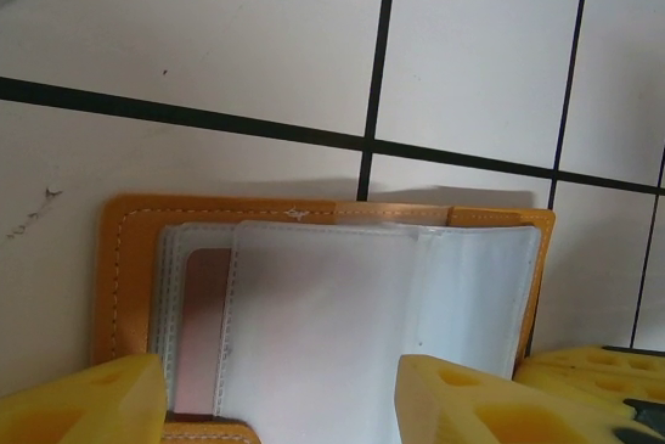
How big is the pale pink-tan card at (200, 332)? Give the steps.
Physical size ≈ 3.6 cm
Endpoints: (192, 413), (209, 248)
Size in pixels = √((209 - 192)² + (413 - 248)²) = 166 px
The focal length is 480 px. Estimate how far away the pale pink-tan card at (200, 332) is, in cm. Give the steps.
Distance from the camera = focal length · physical size / size in pixels = 480 · 3.6 / 166 = 10.4 cm
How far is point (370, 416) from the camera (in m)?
0.13
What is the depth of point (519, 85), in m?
0.17
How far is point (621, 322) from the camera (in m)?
0.24
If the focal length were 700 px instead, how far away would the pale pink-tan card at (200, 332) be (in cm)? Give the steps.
Distance from the camera = focal length · physical size / size in pixels = 700 · 3.6 / 166 = 15.2 cm
